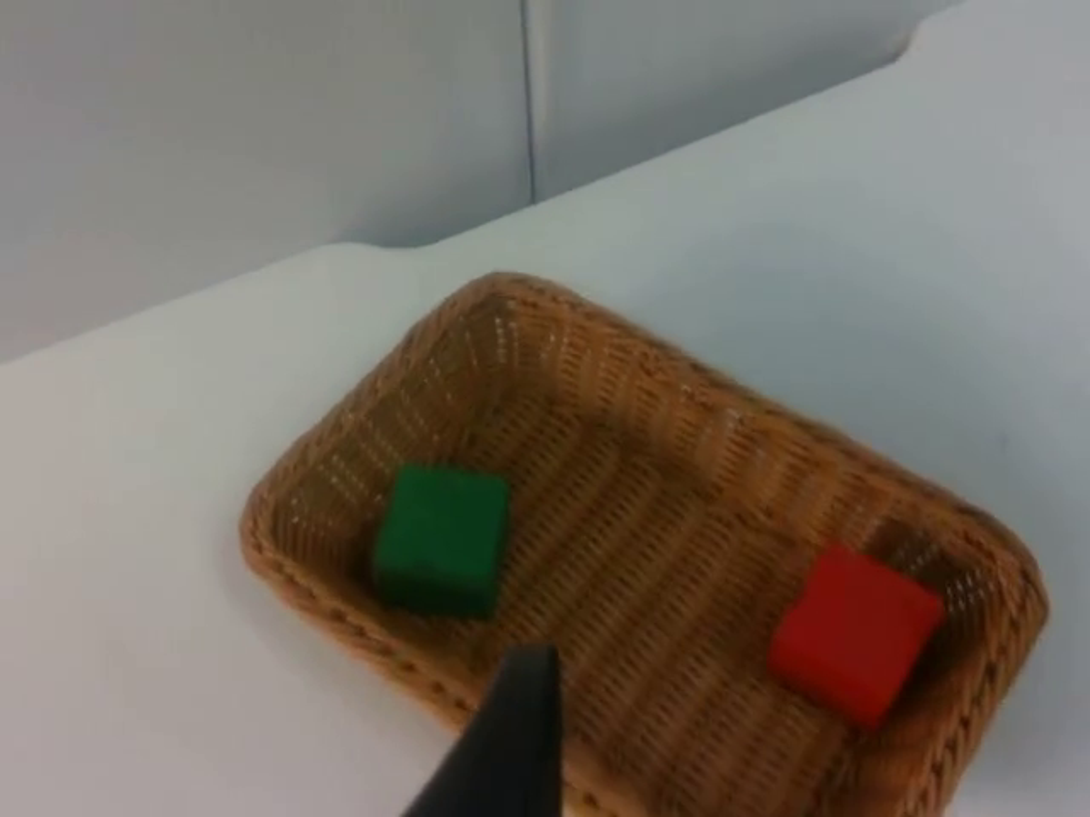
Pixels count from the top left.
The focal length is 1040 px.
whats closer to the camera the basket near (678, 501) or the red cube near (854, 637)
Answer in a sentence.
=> That would be the red cube.
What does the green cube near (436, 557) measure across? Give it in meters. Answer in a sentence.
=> That'd be about 0.051 m.
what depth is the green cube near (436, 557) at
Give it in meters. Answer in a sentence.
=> I'd estimate 0.424 m.
